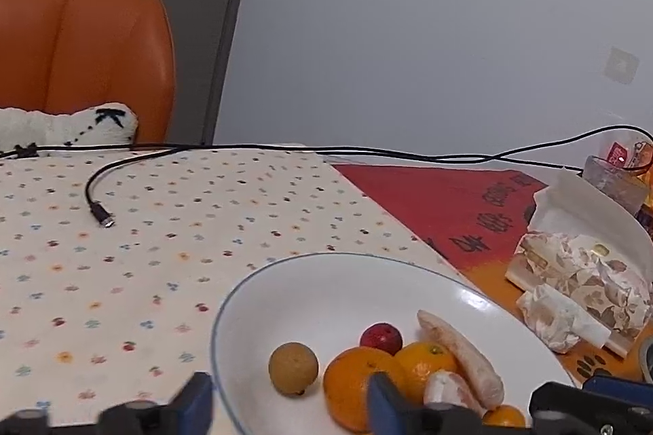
Does the small round tan-yellow fruit at column 291, row 366 measure wider than 4.9 centimeters? (Y/N)
N
For the small round tan-yellow fruit at column 291, row 366 to reach the location of the large orange at column 348, row 372, what distances along the camera's left/right, up/down and forward/back are needed?
right by 2.7 centimeters, down by 0.1 centimeters and back by 1.3 centimeters
When the white plate at column 322, row 302 is moved to the large orange at column 348, row 372, is the motion up or down in the image?
down
